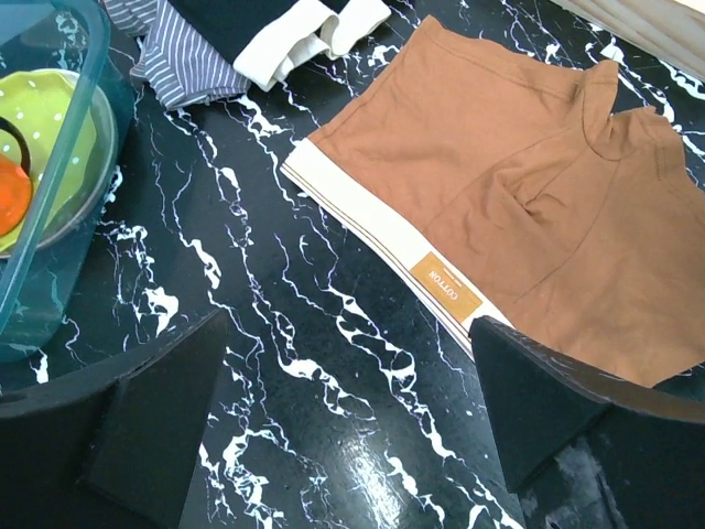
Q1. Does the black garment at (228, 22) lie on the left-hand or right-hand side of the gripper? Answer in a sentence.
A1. I'd say left.

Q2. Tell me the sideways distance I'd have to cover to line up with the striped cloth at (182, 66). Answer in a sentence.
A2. My estimate is 161 millimeters left.

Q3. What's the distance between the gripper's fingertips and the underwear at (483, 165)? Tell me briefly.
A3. Something like 247 millimeters.

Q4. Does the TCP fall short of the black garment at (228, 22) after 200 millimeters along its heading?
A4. yes

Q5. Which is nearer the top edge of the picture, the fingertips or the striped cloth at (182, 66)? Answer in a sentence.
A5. The striped cloth at (182, 66) is nearer the top of the picture than the fingertips.

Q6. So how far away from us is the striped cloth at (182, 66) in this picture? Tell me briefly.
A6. Roughly 397 millimeters.

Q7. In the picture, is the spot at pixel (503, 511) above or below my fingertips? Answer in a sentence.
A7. In the picture, the spot at pixel (503, 511) is below the fingertips.

